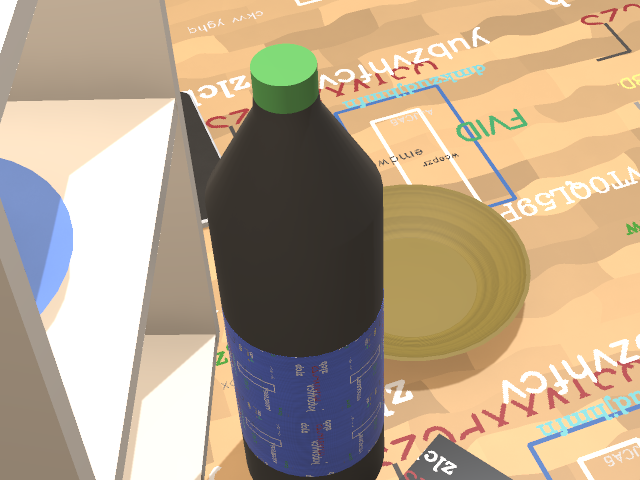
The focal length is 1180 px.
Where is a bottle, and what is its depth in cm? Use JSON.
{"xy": [301, 279], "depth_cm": 56.5}
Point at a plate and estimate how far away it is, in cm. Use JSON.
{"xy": [447, 272], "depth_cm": 84.5}
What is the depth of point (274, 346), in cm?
60.6
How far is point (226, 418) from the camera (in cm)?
77.2
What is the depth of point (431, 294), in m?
0.832
